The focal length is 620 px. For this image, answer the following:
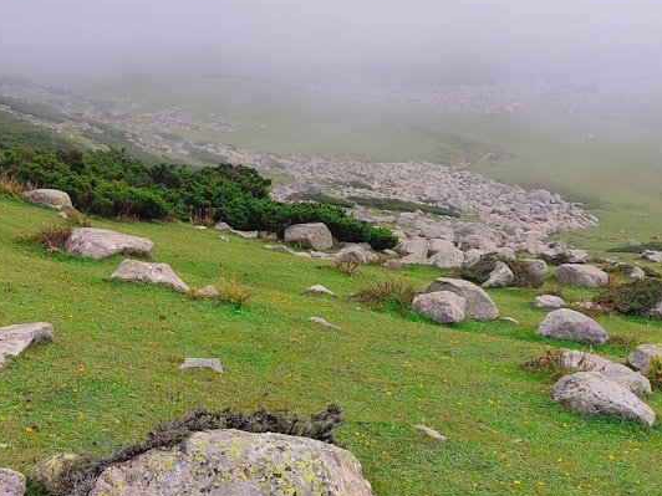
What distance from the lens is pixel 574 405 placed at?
590 inches

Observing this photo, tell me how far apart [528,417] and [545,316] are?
457 inches

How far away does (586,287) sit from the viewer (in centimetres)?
3585

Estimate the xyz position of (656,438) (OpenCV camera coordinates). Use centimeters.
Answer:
(641, 384, 1421)

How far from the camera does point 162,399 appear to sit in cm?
1150

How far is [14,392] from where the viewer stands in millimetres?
10293

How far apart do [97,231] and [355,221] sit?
21087 mm

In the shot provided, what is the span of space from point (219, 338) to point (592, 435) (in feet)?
27.5

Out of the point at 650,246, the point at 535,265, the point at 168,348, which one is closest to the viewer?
the point at 168,348

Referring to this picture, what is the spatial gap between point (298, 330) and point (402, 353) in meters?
2.92

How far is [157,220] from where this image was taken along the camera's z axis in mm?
34746

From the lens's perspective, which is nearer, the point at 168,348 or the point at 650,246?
the point at 168,348

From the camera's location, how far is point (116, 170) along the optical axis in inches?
1652

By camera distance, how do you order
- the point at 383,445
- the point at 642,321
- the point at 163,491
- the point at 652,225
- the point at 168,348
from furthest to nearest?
the point at 652,225 → the point at 642,321 → the point at 168,348 → the point at 383,445 → the point at 163,491

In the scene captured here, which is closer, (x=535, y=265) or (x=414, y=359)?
(x=414, y=359)

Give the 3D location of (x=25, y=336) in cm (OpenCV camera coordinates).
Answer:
(-634, 186, 1212)

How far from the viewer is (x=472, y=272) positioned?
114 ft

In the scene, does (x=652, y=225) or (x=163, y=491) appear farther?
(x=652, y=225)

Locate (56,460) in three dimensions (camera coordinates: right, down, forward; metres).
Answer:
(-3.61, 2.81, 7.78)

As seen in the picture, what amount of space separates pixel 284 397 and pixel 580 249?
54.0 meters

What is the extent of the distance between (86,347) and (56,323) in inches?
64.5

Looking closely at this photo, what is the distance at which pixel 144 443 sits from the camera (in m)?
7.33

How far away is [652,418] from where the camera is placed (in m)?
14.8
